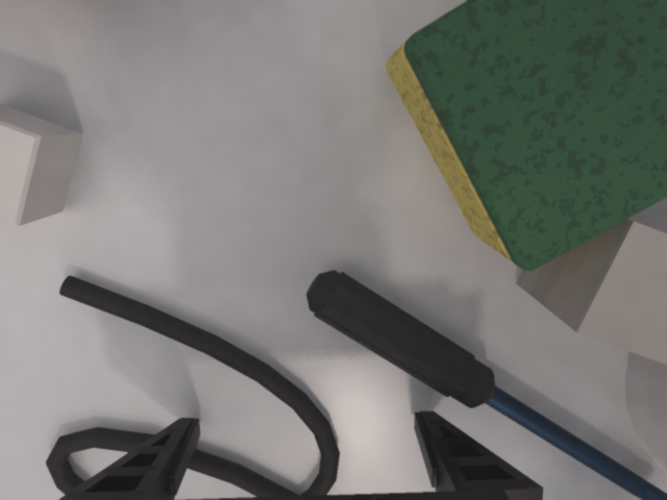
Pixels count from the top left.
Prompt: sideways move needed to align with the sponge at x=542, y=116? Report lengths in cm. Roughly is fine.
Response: The arm's lateral step to align the jaws with the sponge at x=542, y=116 is 5 cm right.

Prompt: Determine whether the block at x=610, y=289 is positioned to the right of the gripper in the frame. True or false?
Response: true

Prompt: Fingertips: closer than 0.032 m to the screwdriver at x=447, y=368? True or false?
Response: false

